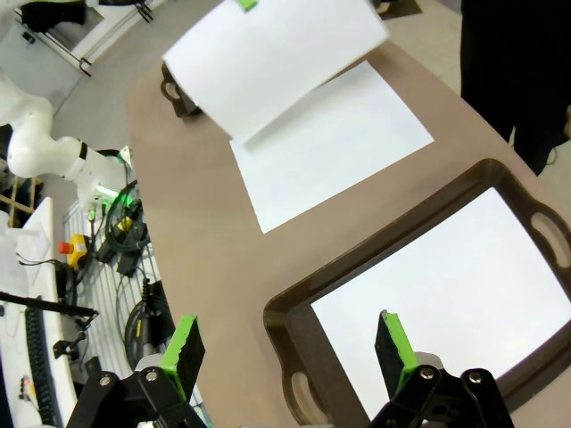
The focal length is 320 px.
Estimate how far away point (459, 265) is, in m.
0.361
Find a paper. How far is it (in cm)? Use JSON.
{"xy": [475, 293], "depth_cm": 34.2}
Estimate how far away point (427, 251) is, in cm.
38.4
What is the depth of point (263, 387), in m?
0.416
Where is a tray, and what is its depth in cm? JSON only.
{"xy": [298, 338], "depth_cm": 41.4}
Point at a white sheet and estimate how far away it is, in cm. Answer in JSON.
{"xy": [351, 128], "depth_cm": 49.3}
